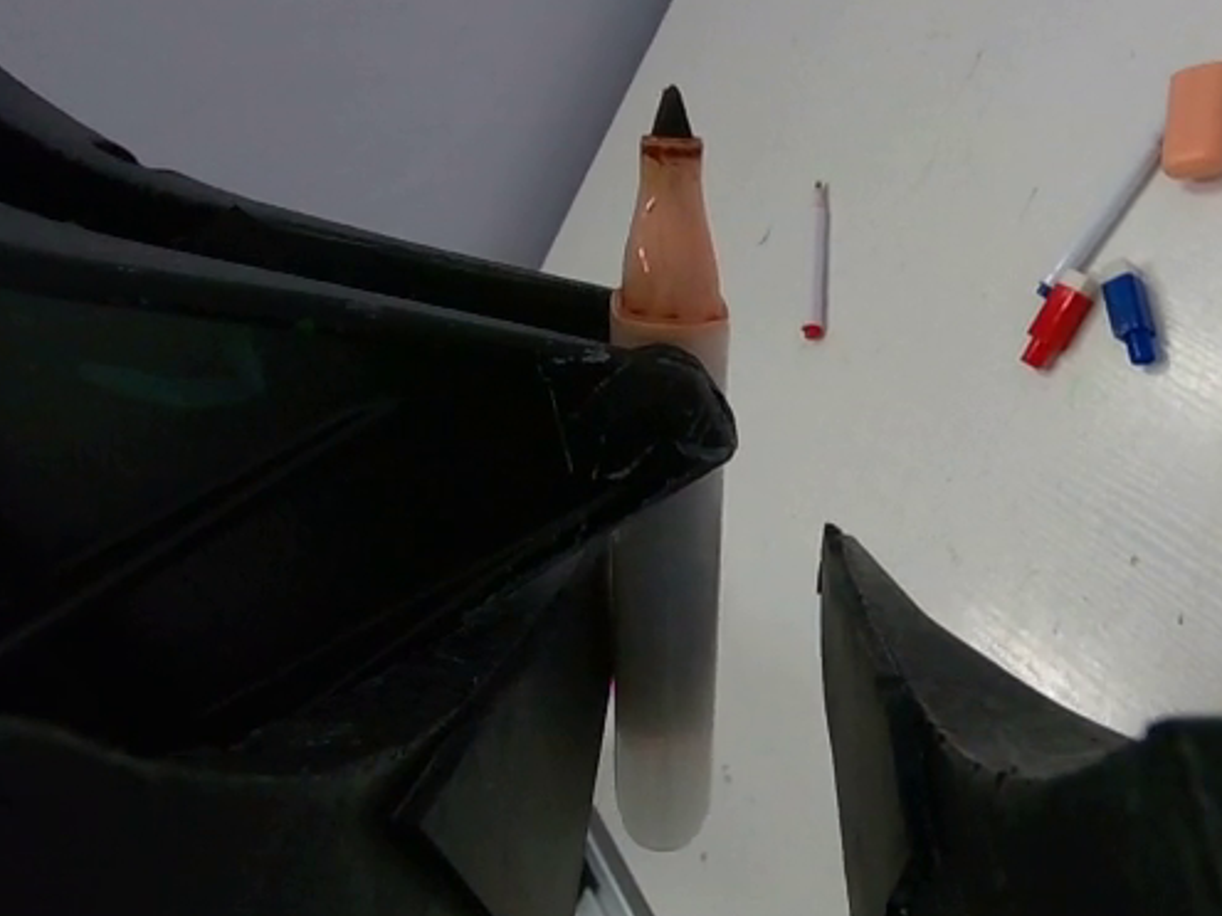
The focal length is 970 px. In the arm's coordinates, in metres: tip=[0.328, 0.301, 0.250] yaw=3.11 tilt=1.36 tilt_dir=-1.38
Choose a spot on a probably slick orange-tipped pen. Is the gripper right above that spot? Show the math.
Probably slick orange-tipped pen: at (667, 302)
Where the gripper would land: (715, 554)
Gap right in the image ≈ 0.033 m (measured in the arm's xy plane; from this camera angle, the point appears left of the landing spot)
Gap up in the image ≈ 0.016 m
Image right, in the arm's axes = (cos(yaw), sin(yaw)) = (cos(3.11), sin(3.11)) = (-1.000, 0.032)
Image up, in the arm's axes = (-sin(yaw), cos(yaw)) = (-0.032, -1.000)
Move = gap right × image right + gap up × image up = 0.033 × (-1.000, 0.032) + 0.016 × (-0.032, -1.000) = (-0.034, -0.015) m
New position = tip + move = (0.328, 0.301) + (-0.034, -0.015) = (0.294, 0.286) m
Distance to move = √((-0.034)² + (-0.015)²) = 0.037 m
Lined up (within 0.02 m)? 0.037 ≥ 0.02, so no
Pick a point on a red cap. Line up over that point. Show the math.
Red cap: at (1067, 302)
Where the gripper would land: (715, 554)
Gap right in the image ≈ -0.046 m (measured in the arm's xy plane; from this camera angle, the point appears right of the landing spot)
Gap up in the image ≈ 0.152 m
Image right, in the arm's axes = (cos(yaw), sin(yaw)) = (cos(3.11), sin(3.11)) = (-1.000, 0.032)
Image up, in the arm's axes = (-sin(yaw), cos(yaw)) = (-0.032, -1.000)
Move = gap right × image right + gap up × image up = -0.046 × (-1.000, 0.032) + 0.152 × (-0.032, -1.000) = (0.041, -0.153) m
New position = tip + move = (0.328, 0.301) + (0.041, -0.153) = (0.369, 0.148) m
Distance to move = √(0.041² + (-0.153)²) = 0.158 m
Already lined up (within 0.02 m)? 0.158 ≥ 0.02, so no
